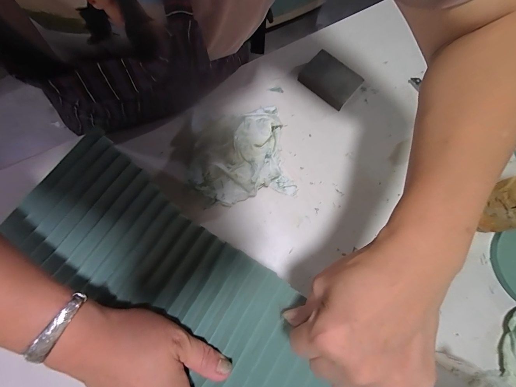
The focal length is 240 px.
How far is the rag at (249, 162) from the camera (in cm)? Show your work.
Edges: (188, 171), (279, 150)
Real size ≈ 14.2 cm
Apparent size = sqrt((279 - 188)^2 + (171 - 150)^2) = 93 px
Depth = focal length * real size / apparent size = 240 * 14.2 / 93 = 36.6 cm
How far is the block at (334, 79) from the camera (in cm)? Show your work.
Edges: (306, 63), (350, 97)
Real size ≈ 10.3 cm
Apparent size = sqrt((350 - 306)^2 + (97 - 63)^2) = 56 px
Depth = focal length * real size / apparent size = 240 * 10.3 / 56 = 44.1 cm
